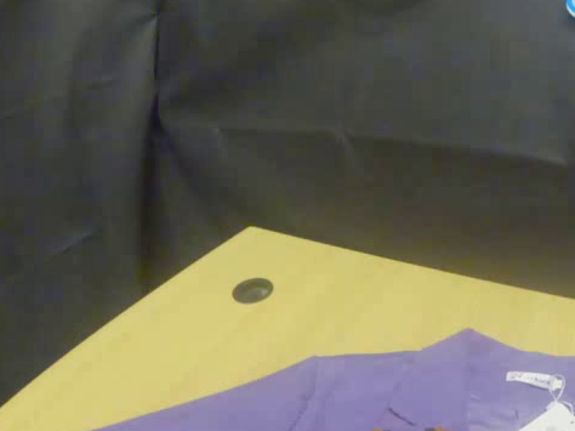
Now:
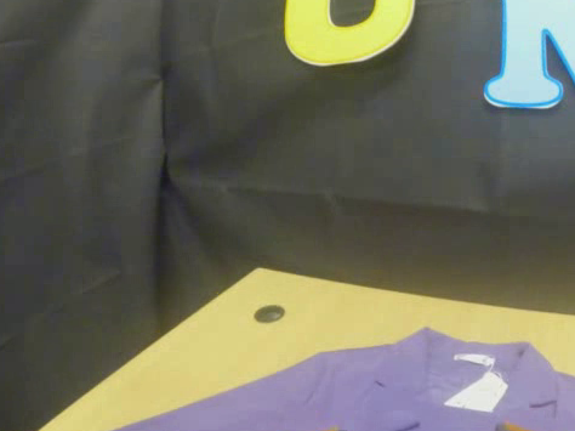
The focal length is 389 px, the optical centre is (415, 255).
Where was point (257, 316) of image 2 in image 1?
[238, 292]
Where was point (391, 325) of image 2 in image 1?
[413, 319]
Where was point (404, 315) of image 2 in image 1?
[432, 303]
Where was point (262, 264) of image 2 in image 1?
[256, 221]
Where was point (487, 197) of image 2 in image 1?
[564, 146]
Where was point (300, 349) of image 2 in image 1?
[286, 347]
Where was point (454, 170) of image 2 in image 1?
[519, 106]
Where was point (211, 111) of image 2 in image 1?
[206, 39]
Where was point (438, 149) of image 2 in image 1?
[498, 76]
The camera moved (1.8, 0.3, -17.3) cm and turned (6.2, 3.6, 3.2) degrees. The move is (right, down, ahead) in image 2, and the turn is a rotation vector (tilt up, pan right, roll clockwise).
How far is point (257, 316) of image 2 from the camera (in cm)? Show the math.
In image 1: (238, 292)
Lens distortion: too large to triangulate
Depth ≈ 60.6 cm
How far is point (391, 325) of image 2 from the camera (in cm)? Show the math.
In image 1: (413, 319)
Lens distortion: too large to triangulate
Depth ≈ 57.4 cm
